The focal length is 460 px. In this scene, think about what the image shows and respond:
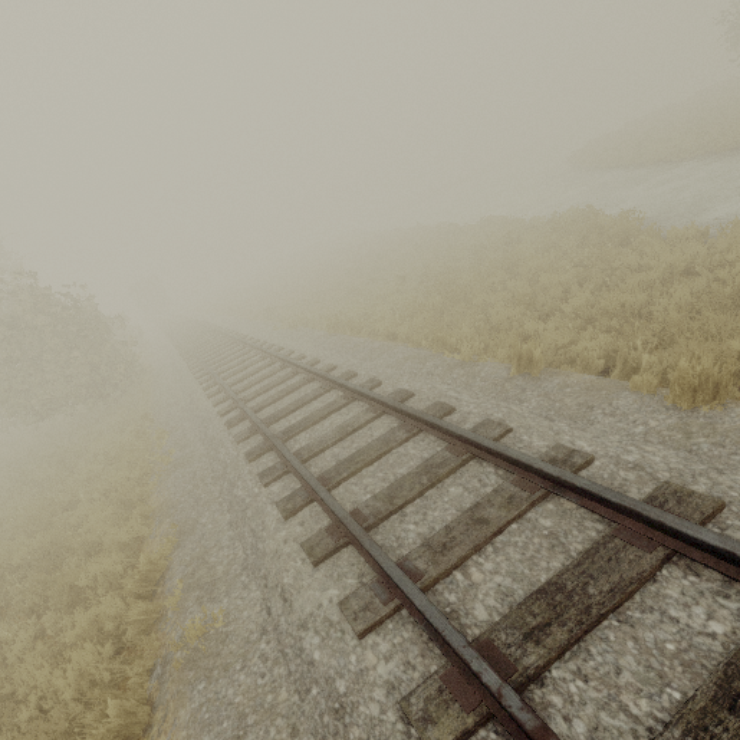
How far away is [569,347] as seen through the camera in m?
7.33

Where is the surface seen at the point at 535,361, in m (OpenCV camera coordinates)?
(2.17, -0.11, 6.26)

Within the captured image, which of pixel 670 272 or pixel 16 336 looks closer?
pixel 670 272

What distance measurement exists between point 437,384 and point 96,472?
8659 mm

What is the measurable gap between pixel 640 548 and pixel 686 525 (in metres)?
0.32

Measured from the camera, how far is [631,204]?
15493 millimetres

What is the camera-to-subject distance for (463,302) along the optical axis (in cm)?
1092

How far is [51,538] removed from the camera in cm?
773

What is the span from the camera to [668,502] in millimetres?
3391

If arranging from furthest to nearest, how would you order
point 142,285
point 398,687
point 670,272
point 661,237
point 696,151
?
point 142,285, point 696,151, point 661,237, point 670,272, point 398,687

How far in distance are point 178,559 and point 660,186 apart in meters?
18.3

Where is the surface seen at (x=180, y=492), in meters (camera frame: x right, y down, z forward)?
(-3.09, 1.99, 7.22)

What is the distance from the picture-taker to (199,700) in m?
3.52

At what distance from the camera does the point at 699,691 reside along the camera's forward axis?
7.58ft

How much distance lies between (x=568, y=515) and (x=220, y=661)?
312cm

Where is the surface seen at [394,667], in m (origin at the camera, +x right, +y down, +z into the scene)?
(0.15, 1.98, 3.02)

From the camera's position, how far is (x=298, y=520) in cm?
498

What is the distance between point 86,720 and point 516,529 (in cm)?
409

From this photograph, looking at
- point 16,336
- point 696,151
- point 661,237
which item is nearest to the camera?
point 661,237

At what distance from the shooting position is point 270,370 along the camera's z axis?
36.6 feet

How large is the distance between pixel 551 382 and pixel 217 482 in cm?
502

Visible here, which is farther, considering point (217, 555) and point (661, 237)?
point (661, 237)

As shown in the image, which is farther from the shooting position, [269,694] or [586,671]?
[269,694]
